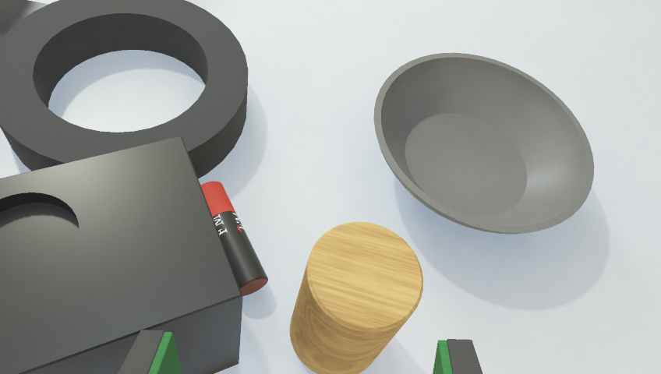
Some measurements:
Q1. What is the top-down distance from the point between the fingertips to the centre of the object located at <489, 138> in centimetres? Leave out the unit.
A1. 15.1

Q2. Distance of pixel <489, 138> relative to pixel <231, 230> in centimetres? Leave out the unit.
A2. 14.5

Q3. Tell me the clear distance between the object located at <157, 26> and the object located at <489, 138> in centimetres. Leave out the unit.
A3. 6.1

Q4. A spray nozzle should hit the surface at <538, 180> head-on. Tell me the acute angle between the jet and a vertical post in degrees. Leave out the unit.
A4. 45

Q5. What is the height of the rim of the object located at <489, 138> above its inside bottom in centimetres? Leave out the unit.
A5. 2.3

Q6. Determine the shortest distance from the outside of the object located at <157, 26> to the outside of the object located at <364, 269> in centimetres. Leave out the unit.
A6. 7.5

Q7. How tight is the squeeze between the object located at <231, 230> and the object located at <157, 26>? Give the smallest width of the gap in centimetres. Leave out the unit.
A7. 1.0

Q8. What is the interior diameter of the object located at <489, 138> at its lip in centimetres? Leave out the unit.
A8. 10.0

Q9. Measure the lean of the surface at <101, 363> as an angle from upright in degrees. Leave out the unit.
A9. 0

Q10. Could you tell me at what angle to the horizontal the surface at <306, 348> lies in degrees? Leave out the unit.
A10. 90

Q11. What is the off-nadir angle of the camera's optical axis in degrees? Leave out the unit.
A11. 35

